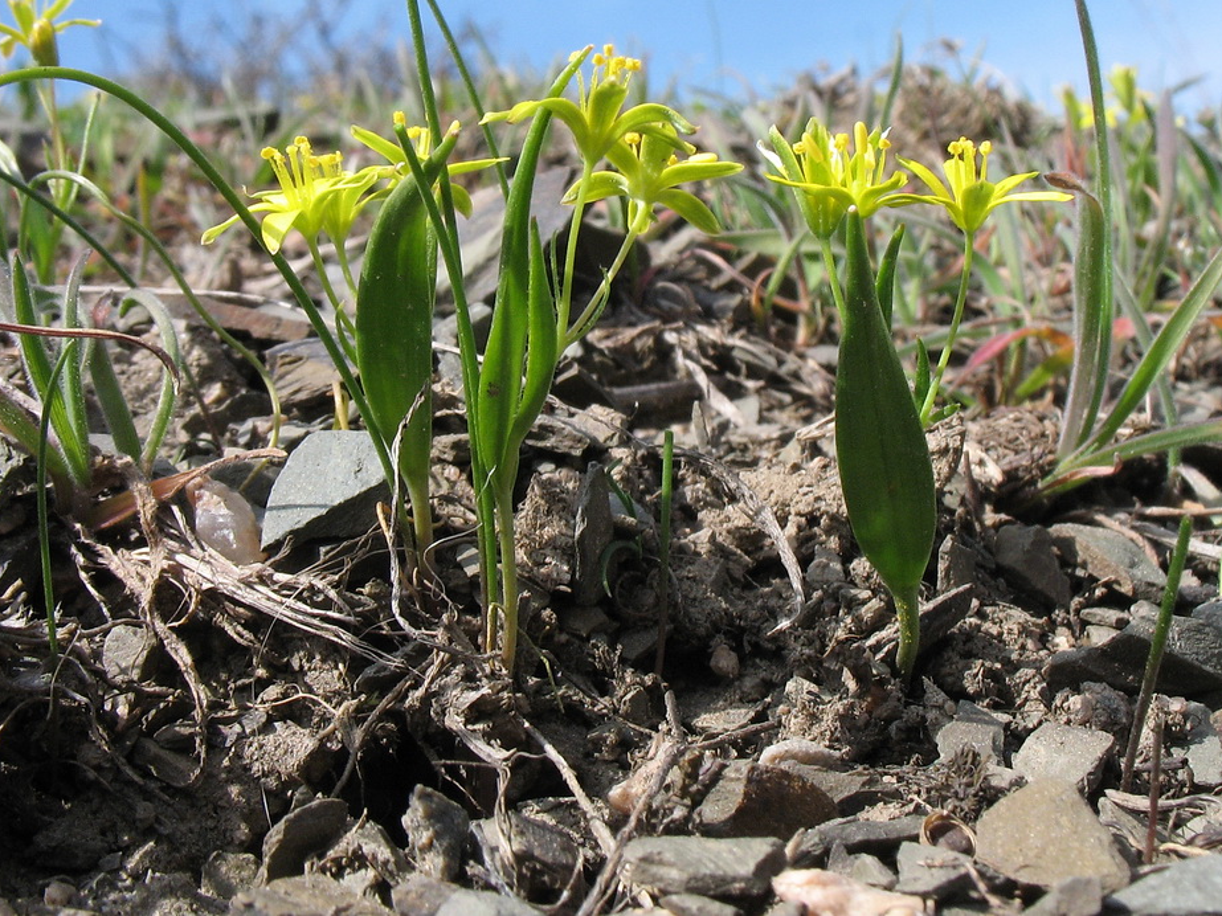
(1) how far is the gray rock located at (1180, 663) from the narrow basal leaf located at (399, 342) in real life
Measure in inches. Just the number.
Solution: 4.0
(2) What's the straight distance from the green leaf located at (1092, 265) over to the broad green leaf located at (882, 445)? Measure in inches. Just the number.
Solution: 2.3
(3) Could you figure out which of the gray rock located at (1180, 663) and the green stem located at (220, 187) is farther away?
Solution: gray rock
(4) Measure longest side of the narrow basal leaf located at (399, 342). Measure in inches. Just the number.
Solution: 1.6
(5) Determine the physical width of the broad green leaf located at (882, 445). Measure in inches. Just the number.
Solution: 0.4
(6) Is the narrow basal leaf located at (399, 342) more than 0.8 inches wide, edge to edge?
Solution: no
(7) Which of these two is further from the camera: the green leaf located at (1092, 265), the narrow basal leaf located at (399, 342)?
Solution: green leaf
